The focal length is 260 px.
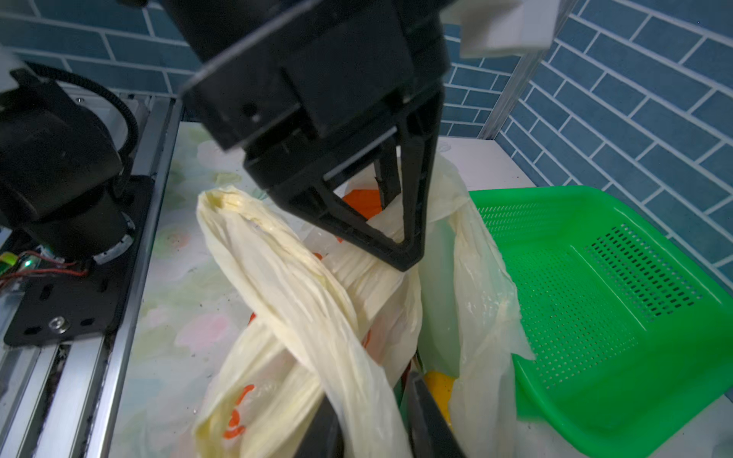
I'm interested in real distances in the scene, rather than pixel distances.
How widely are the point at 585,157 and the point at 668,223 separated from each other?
0.586ft

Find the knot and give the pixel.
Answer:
(336, 302)

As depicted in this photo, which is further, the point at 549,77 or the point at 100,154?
the point at 549,77

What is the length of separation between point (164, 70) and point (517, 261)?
657mm

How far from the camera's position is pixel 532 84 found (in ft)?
2.054

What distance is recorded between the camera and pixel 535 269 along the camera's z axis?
42.1 centimetres

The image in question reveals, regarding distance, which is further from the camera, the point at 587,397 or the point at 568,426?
the point at 587,397

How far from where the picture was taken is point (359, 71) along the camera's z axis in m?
0.064

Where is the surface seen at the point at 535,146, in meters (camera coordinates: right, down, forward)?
(0.400, -0.216, 0.633)

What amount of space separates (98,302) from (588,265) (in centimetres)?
67.9

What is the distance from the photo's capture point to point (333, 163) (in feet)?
0.278

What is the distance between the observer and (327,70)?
6.2 cm

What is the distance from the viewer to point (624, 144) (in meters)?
0.478

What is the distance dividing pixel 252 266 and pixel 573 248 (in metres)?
0.555

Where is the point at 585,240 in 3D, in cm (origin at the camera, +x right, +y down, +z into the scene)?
(37.9, 0.0, 46.0)

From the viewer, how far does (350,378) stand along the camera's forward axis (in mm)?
80

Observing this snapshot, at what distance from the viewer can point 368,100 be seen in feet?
0.229

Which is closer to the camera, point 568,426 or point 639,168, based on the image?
point 568,426
